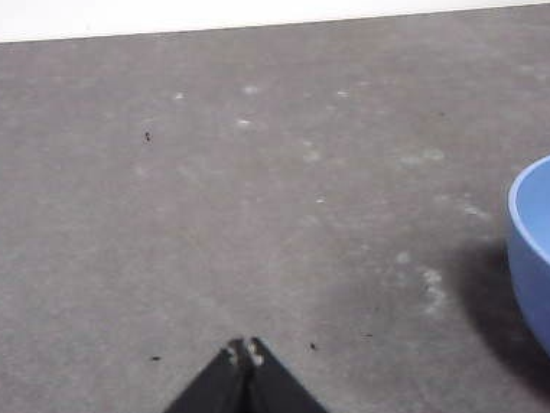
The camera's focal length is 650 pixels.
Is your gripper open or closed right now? My gripper looks closed, with its tips together.
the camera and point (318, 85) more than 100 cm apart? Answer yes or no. no
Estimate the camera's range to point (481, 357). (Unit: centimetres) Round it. It's 30 cm away.
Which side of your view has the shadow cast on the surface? The right side
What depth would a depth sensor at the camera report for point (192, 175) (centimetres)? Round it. Estimated at 46 cm.
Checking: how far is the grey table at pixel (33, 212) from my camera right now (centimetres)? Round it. 42 cm from the camera.
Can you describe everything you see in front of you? I see a worn, grey-brown surface with pale smudges and a few small dark specks, and a white area beyond its far edge. A blue, rounded container is partly in view at the right, casting a shadow. The dark tips of my gripper show at the bottom.
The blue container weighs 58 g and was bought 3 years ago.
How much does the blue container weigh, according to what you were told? 58 g
